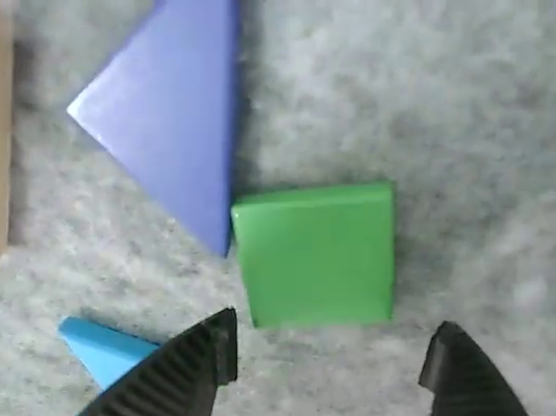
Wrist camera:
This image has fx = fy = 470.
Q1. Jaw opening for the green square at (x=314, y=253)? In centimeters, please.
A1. The estimated width of the green square at (x=314, y=253) is 3.4 centimeters.

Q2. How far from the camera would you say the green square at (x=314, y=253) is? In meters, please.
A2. Looking through the camera, the green square at (x=314, y=253) is about 0.105 meters away.

